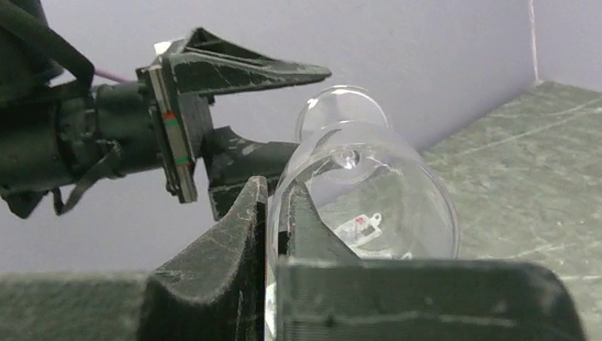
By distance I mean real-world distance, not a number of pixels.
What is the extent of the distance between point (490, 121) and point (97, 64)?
1.947ft

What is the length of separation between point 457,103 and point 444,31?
12.6cm

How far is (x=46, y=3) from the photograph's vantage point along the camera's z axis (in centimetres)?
52.2

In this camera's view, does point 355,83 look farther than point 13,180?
Yes

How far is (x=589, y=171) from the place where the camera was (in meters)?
0.598

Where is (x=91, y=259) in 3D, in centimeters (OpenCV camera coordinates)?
(-28.3, 11.8, 65.0)

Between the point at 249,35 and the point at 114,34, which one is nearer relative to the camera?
the point at 114,34

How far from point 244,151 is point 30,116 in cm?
12.2

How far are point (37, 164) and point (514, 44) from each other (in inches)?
30.20

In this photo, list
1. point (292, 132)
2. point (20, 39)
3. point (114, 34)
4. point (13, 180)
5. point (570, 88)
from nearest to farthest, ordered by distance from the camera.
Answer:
point (20, 39), point (13, 180), point (114, 34), point (292, 132), point (570, 88)

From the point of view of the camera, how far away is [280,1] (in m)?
0.620

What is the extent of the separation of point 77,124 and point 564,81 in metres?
0.789

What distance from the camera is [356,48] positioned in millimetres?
686

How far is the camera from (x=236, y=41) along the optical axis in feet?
2.022

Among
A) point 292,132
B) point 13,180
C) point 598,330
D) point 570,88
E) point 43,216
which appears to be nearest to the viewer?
point 13,180

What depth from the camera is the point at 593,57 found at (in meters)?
0.722

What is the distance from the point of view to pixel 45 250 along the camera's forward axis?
2.037 feet

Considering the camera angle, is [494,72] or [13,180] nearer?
[13,180]

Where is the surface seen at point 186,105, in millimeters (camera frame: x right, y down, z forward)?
(-62, -36, 257)

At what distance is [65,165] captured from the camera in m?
0.269

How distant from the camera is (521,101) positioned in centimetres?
79.1

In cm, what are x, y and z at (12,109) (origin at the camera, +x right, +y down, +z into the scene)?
(-16.0, -3.4, 26.0)

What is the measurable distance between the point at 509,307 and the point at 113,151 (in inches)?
10.45
